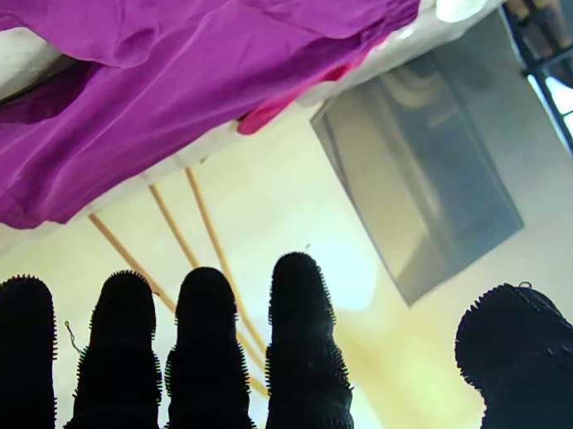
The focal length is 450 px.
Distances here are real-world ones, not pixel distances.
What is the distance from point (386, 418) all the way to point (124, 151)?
0.595m

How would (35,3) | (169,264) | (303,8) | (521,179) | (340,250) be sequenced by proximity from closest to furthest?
(35,3) < (303,8) < (169,264) < (340,250) < (521,179)

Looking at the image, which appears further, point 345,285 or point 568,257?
point 568,257

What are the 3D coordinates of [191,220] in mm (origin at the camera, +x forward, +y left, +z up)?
(670, 144, -10)

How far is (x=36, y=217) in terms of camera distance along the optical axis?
0.359m

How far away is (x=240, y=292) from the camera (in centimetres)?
68.6

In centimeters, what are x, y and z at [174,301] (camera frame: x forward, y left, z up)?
(63.5, 16.2, -12.6)

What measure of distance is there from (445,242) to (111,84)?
0.761 metres

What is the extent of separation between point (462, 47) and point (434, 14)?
405 mm

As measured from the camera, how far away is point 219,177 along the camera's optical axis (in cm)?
70.1

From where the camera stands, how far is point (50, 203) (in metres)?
0.354

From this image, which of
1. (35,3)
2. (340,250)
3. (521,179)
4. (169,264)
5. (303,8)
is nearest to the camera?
(35,3)

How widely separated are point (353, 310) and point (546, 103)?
66.4 centimetres

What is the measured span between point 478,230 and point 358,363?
37.8cm

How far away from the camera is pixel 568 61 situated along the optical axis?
1.448 m

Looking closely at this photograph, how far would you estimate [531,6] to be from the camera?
1445mm

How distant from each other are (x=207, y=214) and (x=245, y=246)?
77 mm

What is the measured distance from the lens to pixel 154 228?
2.105 ft

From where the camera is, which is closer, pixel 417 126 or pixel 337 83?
pixel 337 83

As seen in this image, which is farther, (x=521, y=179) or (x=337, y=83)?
(x=521, y=179)

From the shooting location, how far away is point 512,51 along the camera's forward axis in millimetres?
1075

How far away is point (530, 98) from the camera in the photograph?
3.510 feet

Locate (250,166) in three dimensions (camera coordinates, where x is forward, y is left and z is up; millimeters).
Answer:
(728, 60, 77)
